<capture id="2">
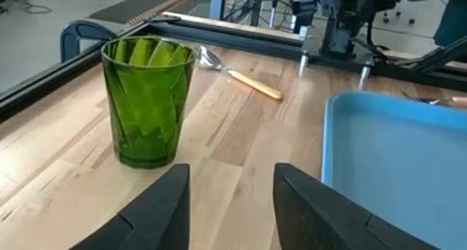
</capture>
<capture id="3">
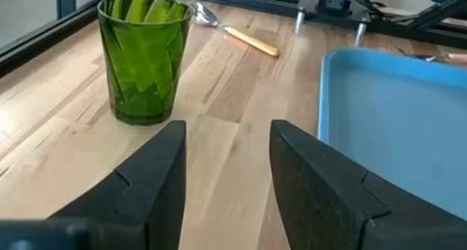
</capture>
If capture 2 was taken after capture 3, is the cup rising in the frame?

no

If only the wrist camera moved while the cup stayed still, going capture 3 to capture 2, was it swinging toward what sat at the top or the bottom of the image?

the top

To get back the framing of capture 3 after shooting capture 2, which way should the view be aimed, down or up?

down

